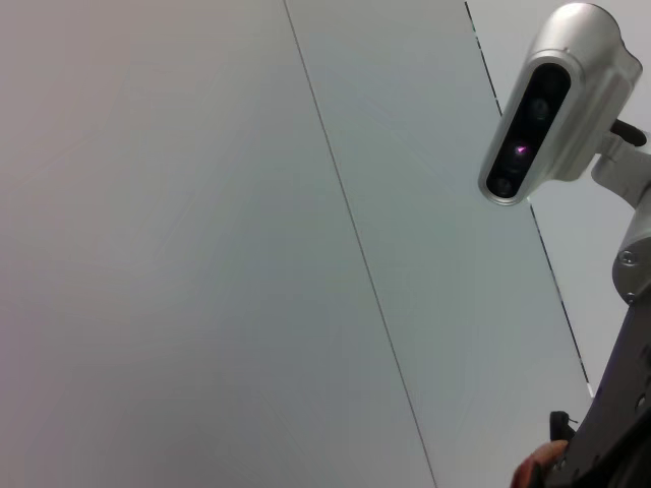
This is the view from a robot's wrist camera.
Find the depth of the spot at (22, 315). It's 375 mm away.
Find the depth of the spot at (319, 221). It's 572 mm away.
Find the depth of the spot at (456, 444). It's 635 mm away.
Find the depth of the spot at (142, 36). It's 484 mm away.
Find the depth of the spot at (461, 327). It's 694 mm away.
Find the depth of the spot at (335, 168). It's 606 mm away.
